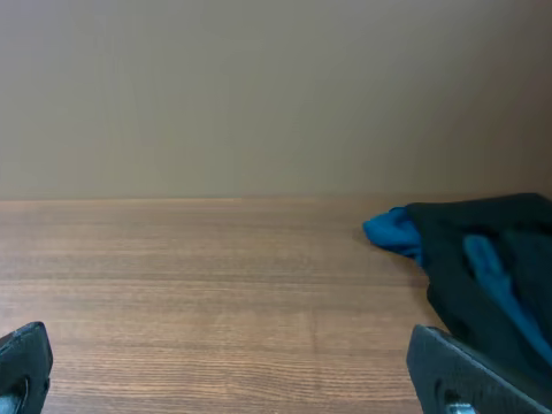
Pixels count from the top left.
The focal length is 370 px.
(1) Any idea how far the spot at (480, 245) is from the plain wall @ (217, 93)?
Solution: Roughly 38.7 centimetres
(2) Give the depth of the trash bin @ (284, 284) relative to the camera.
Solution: I can't spot any trash bin.
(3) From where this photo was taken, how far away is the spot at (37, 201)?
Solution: Roughly 59.9 centimetres
